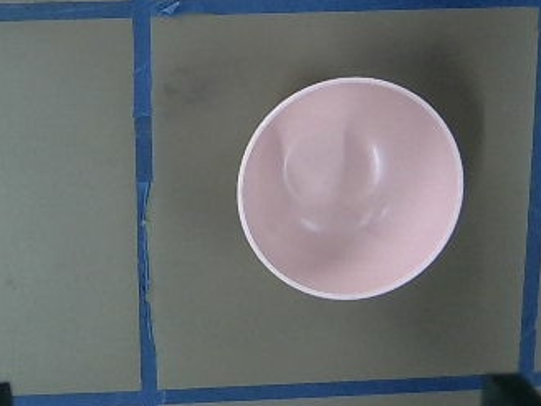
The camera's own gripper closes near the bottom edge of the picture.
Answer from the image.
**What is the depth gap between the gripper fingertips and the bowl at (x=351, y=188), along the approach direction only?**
12 in.

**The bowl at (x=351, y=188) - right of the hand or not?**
Yep.

